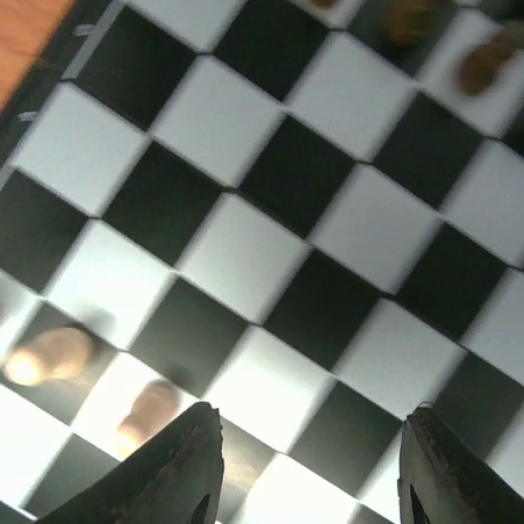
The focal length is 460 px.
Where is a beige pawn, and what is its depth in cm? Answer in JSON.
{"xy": [59, 352], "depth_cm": 13.4}
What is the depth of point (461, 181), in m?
0.154
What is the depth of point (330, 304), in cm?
15.3
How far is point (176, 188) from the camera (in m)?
0.149
